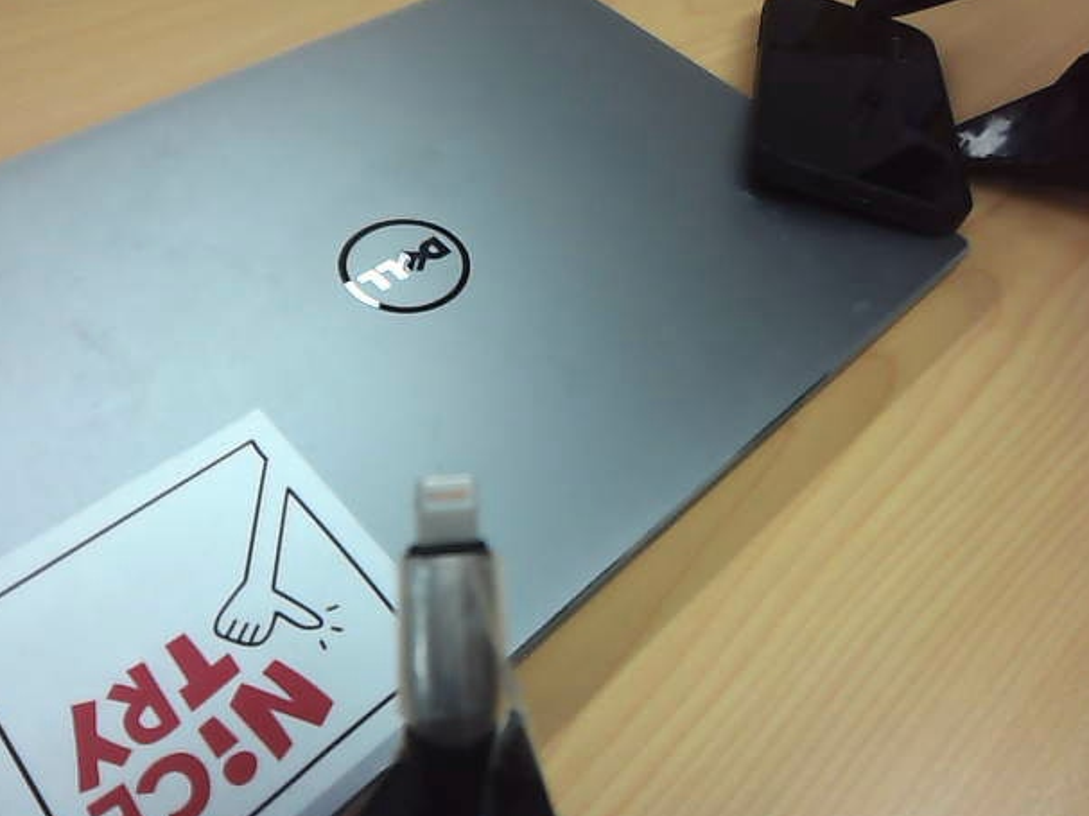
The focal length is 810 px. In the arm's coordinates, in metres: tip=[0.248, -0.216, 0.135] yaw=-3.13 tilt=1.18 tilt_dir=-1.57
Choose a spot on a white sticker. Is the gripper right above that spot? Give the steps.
White sticker: at (180, 659)
Going straight down, the gripper lands at: (468, 740)
Gap right in the picture ≈ -0.070 m
Gap up in the picture ≈ 0.040 m
Picture right, in the arm's axes = (cos(yaw), sin(yaw)) = (cos(-3.13), sin(-3.13)) = (-1.000, -0.012)
Picture up, in the arm's axes = (-sin(yaw), cos(yaw)) = (0.012, -1.000)
Move = gap right × picture right + gap up × picture up = -0.070 × (-1.000, -0.012) + 0.040 × (0.012, -1.000) = (0.070, -0.039) m
Target = tip + move = (0.248, -0.216) + (0.070, -0.039) = (0.318, -0.255) m
Length of the move = √(0.070² + (-0.039)²) = 0.080 m
Lined up (within 0.02 m)? 0.080 ≥ 0.02, so no
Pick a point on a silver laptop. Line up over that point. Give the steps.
Silver laptop: at (463, 234)
Going straight down, the gripper lands at: (468, 740)
Gap right in the picture ≈ -0.019 m
Gap up in the picture ≈ 0.182 m
Picture right, in the arm's axes = (cos(yaw), sin(yaw)) = (cos(-3.13), sin(-3.13)) = (-1.000, -0.012)
Picture up, in the arm's axes = (-sin(yaw), cos(yaw)) = (0.012, -1.000)
Move = gap right × picture right + gap up × picture up = -0.019 × (-1.000, -0.012) + 0.182 × (0.012, -1.000) = (0.021, -0.182) m
Target = tip + move = (0.248, -0.216) + (0.021, -0.182) = (0.269, -0.398) m
Length of the move = √(0.021² + (-0.182)²) = 0.183 m
Already lined up (within 0.02 m)? 0.183 ≥ 0.02, so no
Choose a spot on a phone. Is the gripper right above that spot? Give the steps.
Phone: at (853, 124)
Going straight down, the gripper lands at: (468, 740)
Gap right in the picture ≈ 0.120 m
Gap up in the picture ≈ 0.247 m
Picture right, in the arm's axes = (cos(yaw), sin(yaw)) = (cos(-3.13), sin(-3.13)) = (-1.000, -0.012)
Picture up, in the arm's axes = (-sin(yaw), cos(yaw)) = (0.012, -1.000)
Move = gap right × picture right + gap up × picture up = 0.120 × (-1.000, -0.012) + 0.247 × (0.012, -1.000) = (-0.117, -0.248) m
Target = tip + move = (0.248, -0.216) + (-0.117, -0.248) = (0.131, -0.464) m
Length of the move = √((-0.117)² + (-0.248)²) = 0.274 m
Lined up (within 0.02 m)? 0.274 ≥ 0.02, so no
